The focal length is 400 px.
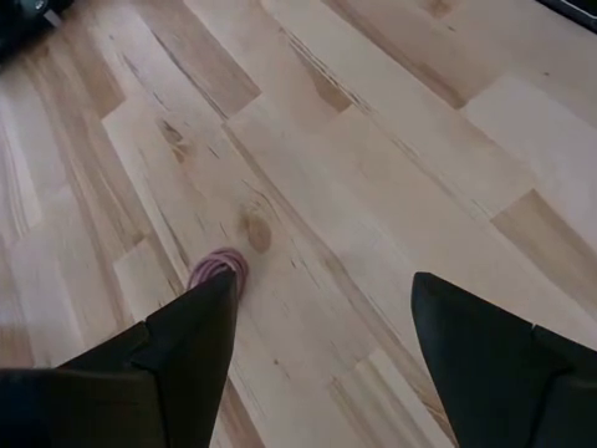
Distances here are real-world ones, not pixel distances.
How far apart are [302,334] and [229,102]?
20.0cm

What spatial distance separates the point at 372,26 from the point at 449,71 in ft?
0.25

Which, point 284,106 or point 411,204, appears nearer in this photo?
point 411,204

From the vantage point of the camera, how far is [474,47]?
284 mm

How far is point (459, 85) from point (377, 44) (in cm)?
7.4

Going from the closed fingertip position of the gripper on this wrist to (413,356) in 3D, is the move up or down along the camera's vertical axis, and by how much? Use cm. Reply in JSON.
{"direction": "down", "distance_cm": 5.4}

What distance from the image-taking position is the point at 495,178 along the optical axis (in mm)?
246

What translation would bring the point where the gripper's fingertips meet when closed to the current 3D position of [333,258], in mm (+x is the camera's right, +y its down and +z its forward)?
(14, 2, 150)

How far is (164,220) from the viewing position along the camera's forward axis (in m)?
0.31

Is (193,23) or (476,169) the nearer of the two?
(476,169)

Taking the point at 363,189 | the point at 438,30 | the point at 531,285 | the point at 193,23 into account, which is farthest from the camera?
the point at 193,23

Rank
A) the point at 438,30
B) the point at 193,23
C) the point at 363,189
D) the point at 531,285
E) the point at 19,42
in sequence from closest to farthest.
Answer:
the point at 531,285 → the point at 363,189 → the point at 438,30 → the point at 193,23 → the point at 19,42

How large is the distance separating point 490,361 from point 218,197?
0.842 feet

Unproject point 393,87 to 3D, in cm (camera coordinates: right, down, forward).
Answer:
(6.9, -9.8, 29.2)

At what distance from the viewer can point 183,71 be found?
36.9 centimetres

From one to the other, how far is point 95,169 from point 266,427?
266 millimetres

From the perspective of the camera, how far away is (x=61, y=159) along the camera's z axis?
37.8 centimetres

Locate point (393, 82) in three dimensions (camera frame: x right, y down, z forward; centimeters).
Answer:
(6.9, -10.2, 29.4)

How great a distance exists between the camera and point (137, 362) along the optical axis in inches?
2.38

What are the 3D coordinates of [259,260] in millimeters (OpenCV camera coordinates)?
(-27, 25, 275)

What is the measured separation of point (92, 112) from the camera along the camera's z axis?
0.39 metres

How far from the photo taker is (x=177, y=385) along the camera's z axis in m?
0.07

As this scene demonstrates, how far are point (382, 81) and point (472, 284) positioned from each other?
159 mm

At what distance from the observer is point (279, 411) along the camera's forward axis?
23.6cm

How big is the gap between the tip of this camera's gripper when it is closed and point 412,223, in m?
0.16

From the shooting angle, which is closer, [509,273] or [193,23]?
[509,273]

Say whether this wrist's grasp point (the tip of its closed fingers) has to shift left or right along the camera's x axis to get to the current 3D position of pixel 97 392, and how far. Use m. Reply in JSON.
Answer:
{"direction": "left", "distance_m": 0.031}
